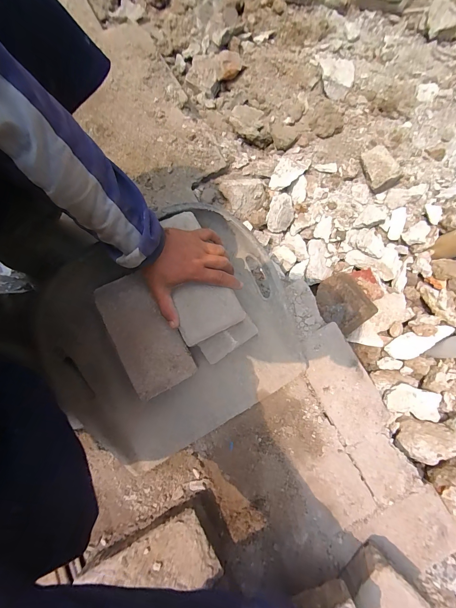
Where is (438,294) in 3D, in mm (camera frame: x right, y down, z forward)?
(483, -24, 630)

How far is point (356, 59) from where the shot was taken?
31.84 inches

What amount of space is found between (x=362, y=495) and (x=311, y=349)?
260 millimetres

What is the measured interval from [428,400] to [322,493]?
0.323 m

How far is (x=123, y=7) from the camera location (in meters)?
0.793

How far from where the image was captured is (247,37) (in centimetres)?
80.0

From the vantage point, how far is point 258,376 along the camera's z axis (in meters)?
0.541

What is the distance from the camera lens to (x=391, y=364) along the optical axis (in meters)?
0.672

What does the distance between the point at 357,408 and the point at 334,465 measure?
0.107 metres

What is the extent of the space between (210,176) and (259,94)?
0.343 metres

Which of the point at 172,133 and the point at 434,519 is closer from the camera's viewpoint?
the point at 434,519

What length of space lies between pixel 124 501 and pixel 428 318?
28.65 inches

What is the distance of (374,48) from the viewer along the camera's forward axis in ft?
2.700

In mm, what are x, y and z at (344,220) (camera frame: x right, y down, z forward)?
(301, -217, 710)

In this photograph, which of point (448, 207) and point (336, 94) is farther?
point (336, 94)

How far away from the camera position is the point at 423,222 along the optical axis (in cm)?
65.6

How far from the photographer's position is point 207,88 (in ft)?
2.548

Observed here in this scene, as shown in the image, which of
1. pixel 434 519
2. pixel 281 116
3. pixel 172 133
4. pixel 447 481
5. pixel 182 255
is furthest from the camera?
pixel 281 116

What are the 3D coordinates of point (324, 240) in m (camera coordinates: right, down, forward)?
(0.245, -0.161, 0.697)

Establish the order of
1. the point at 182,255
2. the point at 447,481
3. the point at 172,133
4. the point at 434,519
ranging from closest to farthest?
the point at 182,255 < the point at 434,519 < the point at 447,481 < the point at 172,133

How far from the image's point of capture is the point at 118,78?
2.329 feet

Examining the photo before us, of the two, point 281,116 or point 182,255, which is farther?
point 281,116

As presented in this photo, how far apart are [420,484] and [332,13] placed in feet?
4.148
